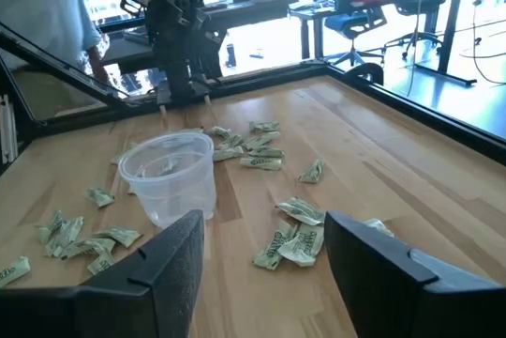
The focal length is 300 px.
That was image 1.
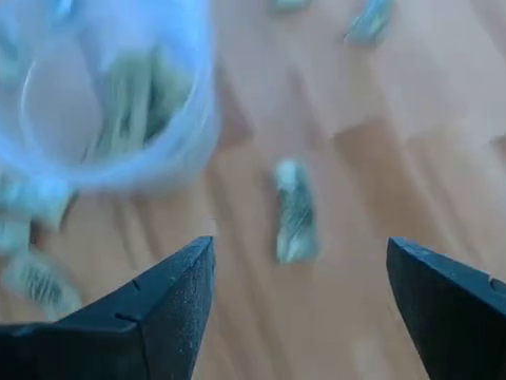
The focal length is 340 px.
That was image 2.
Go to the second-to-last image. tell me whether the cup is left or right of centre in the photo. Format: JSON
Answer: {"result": "left"}
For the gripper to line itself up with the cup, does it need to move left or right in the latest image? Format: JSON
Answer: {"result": "left"}
